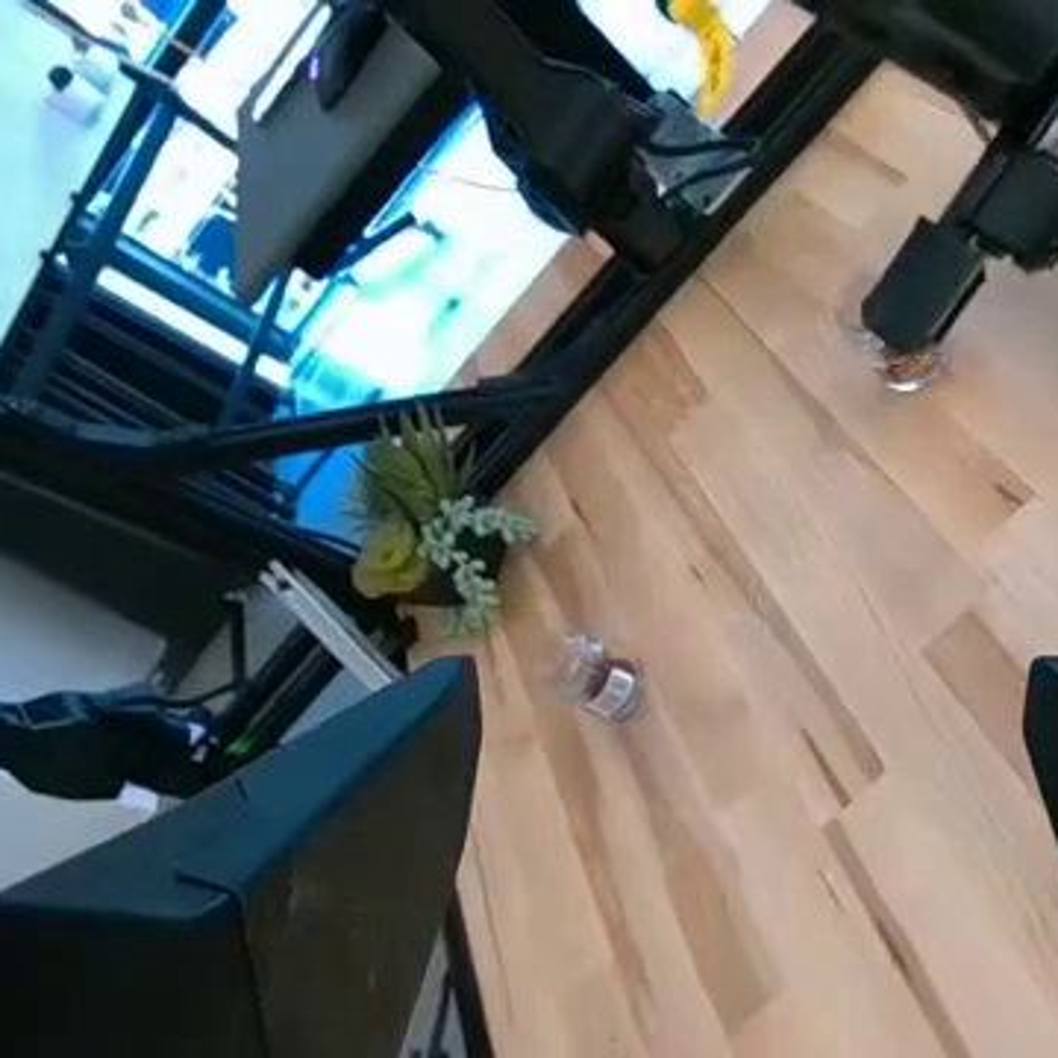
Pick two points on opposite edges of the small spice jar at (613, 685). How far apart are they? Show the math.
Actual size ~ 4.7 cm
Endpoints: (566, 662), (640, 699)
Size in the image = sqrt((640 - 566)**2 + (699 - 662)**2) = 83 px
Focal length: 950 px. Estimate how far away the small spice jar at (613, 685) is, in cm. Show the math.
Distance from the camera = focal length * actual size / size in the image = 950 * 4.7 / 83 = 53.8 cm
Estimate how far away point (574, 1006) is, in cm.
48.8
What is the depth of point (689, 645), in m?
0.541
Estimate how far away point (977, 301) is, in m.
0.503
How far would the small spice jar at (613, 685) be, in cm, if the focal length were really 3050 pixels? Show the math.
Distance from the camera = focal length * actual size / size in the image = 3050 * 4.7 / 83 = 172.7 cm
